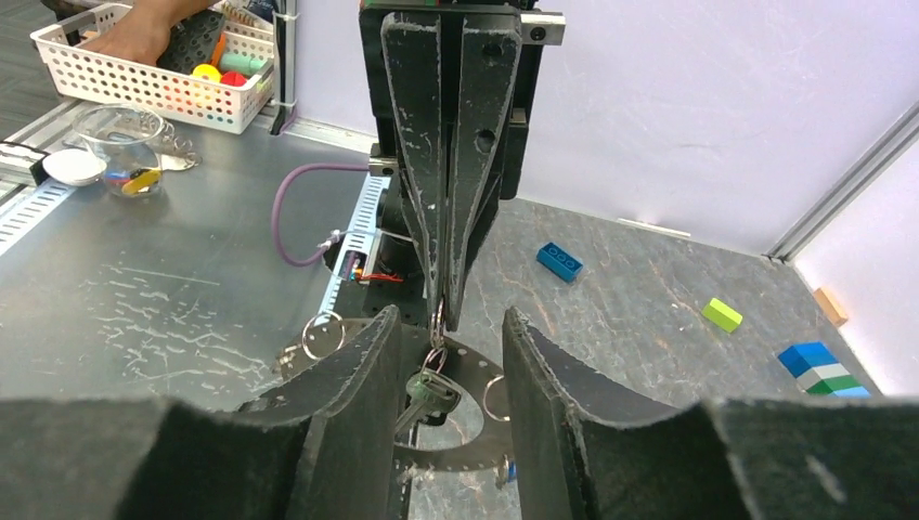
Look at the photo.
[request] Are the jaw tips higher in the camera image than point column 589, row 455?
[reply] yes
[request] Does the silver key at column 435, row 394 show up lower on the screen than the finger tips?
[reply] yes
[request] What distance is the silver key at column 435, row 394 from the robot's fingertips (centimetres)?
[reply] about 6.8 cm
